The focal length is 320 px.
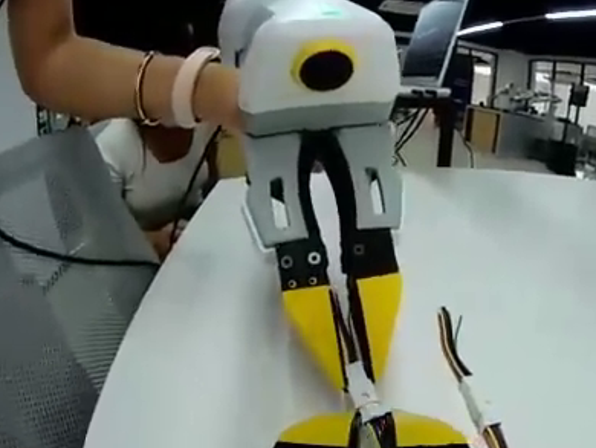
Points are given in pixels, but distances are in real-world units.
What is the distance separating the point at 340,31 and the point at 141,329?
0.231m

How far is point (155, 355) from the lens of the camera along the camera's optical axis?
19.3 centimetres

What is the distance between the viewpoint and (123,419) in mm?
145

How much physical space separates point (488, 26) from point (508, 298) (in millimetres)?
6390

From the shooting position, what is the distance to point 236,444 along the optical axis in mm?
132

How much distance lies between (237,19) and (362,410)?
18.4cm

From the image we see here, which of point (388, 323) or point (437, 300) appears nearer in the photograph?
point (388, 323)

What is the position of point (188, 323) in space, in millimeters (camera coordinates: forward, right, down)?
(222, -84, 70)

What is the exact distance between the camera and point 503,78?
4.853 metres

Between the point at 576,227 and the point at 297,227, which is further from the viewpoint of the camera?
the point at 576,227

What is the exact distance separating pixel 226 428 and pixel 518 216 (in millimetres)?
414

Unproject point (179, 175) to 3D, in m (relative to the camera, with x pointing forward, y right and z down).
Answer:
(0.739, -0.289, -0.123)

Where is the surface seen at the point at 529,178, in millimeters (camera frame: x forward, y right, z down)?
(531, 461, -112)

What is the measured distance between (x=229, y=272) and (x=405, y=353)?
169 millimetres

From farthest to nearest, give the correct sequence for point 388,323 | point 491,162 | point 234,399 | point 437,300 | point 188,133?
point 491,162 > point 188,133 > point 437,300 > point 234,399 > point 388,323

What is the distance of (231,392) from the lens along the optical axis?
16.3cm

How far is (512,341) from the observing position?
16.8 centimetres

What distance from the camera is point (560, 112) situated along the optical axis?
398.5 centimetres

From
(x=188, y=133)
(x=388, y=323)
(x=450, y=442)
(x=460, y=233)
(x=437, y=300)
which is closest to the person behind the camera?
(x=450, y=442)

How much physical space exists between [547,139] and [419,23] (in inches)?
189.19

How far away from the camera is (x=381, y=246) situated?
0.143 meters

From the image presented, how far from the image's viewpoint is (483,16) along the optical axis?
410.7 centimetres

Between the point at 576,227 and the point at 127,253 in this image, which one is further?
the point at 576,227
